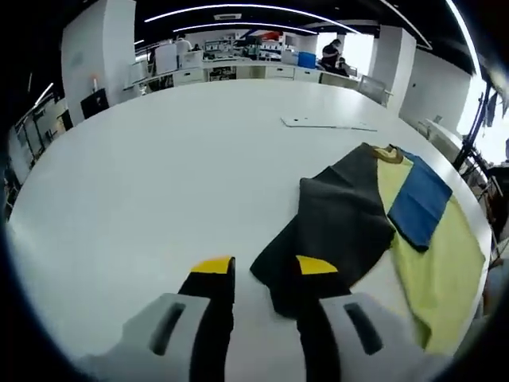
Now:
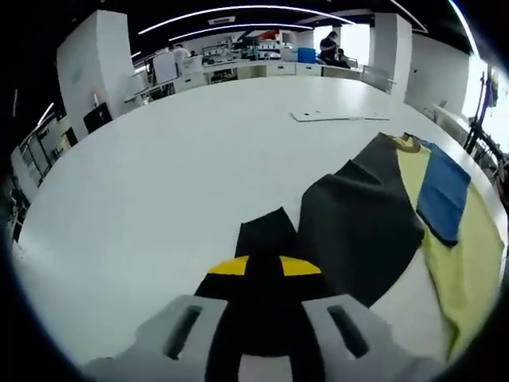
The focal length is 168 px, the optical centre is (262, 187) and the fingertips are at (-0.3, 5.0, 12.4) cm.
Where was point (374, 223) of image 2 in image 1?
[344, 223]
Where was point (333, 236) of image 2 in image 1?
[305, 232]
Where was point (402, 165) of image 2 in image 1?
[380, 173]
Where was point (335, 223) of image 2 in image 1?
[307, 220]
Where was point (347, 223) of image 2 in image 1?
[318, 221]
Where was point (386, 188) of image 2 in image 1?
[361, 193]
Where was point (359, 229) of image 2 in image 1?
[329, 228]
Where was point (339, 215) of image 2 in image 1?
[311, 215]
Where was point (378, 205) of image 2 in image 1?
[350, 208]
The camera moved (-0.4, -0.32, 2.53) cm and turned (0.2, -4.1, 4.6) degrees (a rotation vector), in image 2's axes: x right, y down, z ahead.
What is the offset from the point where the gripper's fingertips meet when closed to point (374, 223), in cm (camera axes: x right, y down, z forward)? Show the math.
Match in image 1: (344, 223)
Lens distortion: too large to triangulate
Depth ≈ 13.5 cm
Right of the camera ≈ 10.9 cm
Down from the camera ≈ 3.5 cm
From the fingertips = (right, down, depth) − fingertips = (10.9, 3.5, 13.5) − (-0.3, 5.0, 12.4) = (11.2, -1.5, 1.1) cm
Is that point where the fingertips would close? no
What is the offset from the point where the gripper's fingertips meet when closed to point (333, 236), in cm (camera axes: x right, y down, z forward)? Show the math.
Match in image 1: (305, 232)
Lens distortion: too large to triangulate
Depth ≈ 13.1 cm
Right of the camera ≈ 6.1 cm
Down from the camera ≈ 4.2 cm
From the fingertips = (right, down, depth) − fingertips = (6.1, 4.2, 13.1) − (-0.3, 5.0, 12.4) = (6.4, -0.8, 0.7) cm
Is that point where the fingertips would close? no
